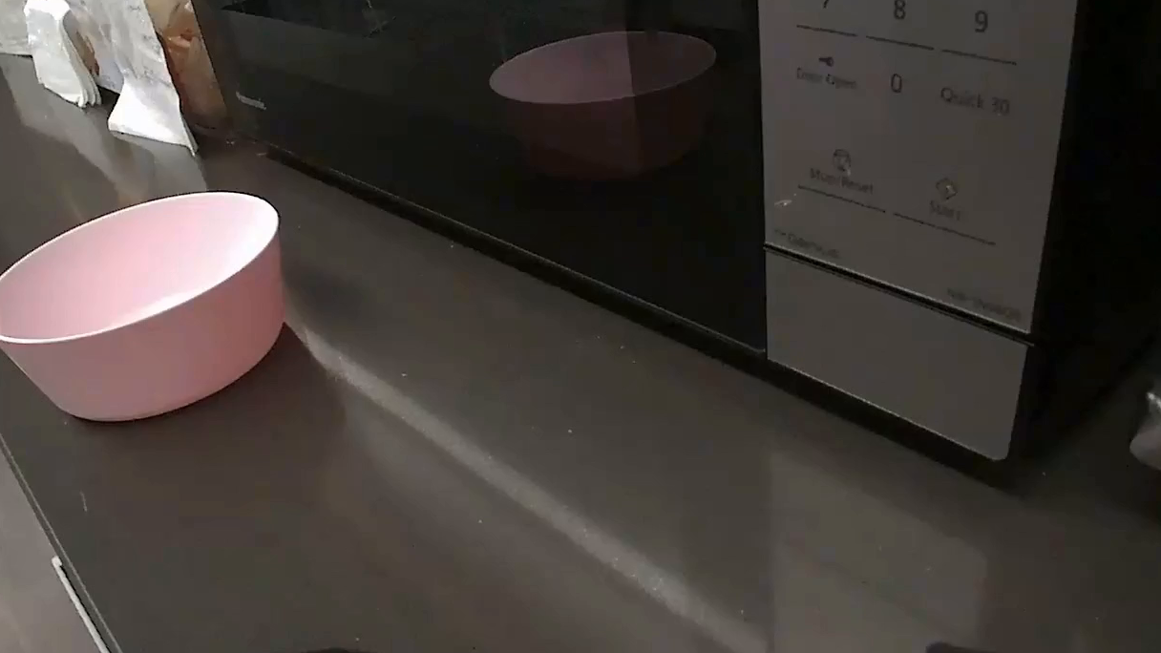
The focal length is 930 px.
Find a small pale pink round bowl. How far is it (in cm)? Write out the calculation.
Location: (198, 311)
Edges: (9, 355), (279, 265)
Span in pixels = sqrt((279 - 9)^2 + (355 - 265)^2) = 285 px
True span ≈ 10.1 cm
Distance = focal length * true span / span in pixels = 930 * 10.1 / 285 = 33.0 cm
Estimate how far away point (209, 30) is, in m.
0.511
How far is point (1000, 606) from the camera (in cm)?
23.2
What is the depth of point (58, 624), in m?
1.465
